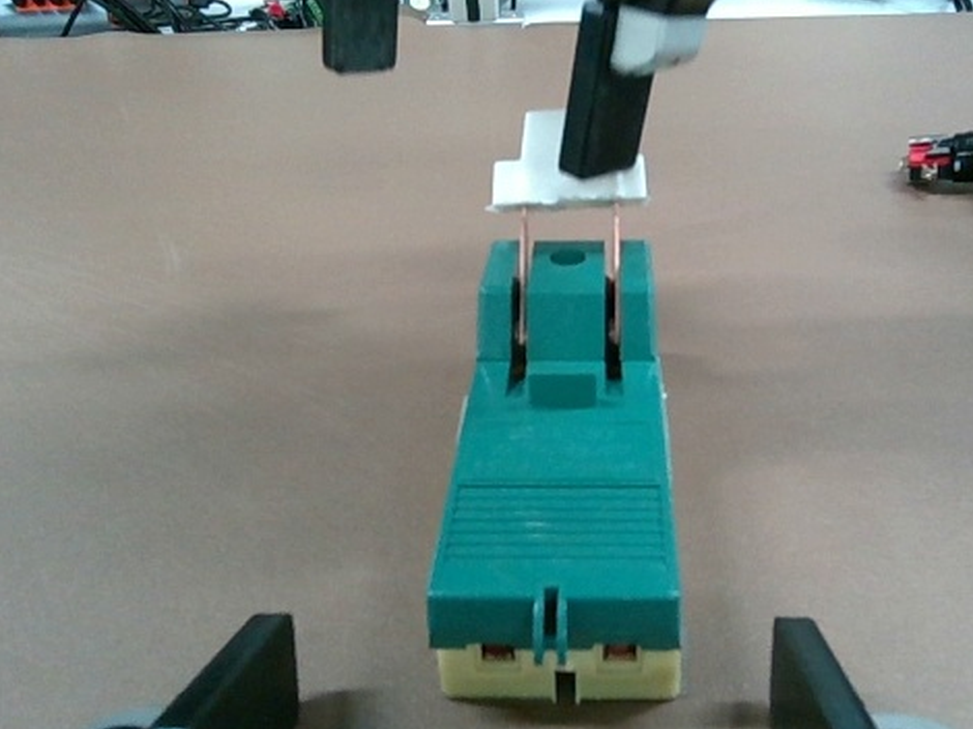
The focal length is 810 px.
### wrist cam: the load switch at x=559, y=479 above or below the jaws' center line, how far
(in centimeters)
4.0 cm up

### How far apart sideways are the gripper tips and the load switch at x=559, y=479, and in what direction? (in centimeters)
0.6 cm right

